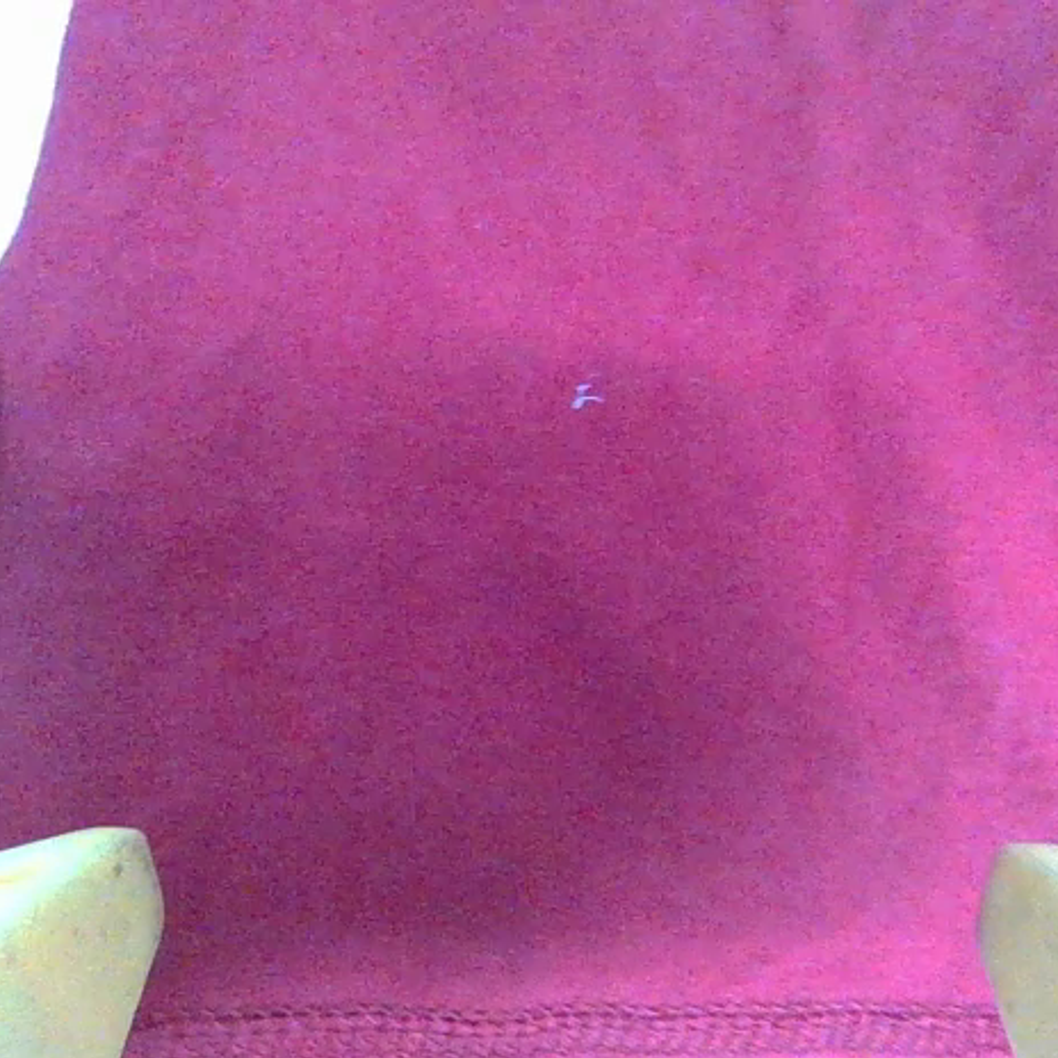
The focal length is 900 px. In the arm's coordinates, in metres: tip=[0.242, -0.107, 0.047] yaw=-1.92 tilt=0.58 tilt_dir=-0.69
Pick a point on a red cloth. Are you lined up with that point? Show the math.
Red cloth: at (566, 735)
Spot straight below the gripper: (519, 816)
Error right in the picture ≈ 0.007 m
Error up in the picture ≈ 0.011 m
Picture right, in the arm's axes = (cos(yaw), sin(yaw)) = (cos(-1.92), sin(-1.92)) = (-0.342, -0.940)
Picture up, in the arm's axes = (-sin(yaw), cos(yaw)) = (0.940, -0.342)
Move = error right × picture right + error up × picture up = 0.007 × (-0.342, -0.940) + 0.011 × (0.940, -0.342) = (0.008, -0.010) m
New position = tip + move = (0.242, -0.107) + (0.008, -0.010) = (0.250, -0.117) m
Distance to move = √(0.008² + (-0.010)²) = 0.013 m
Lined up (within 0.02 m)? 0.013 < 0.02, so yes
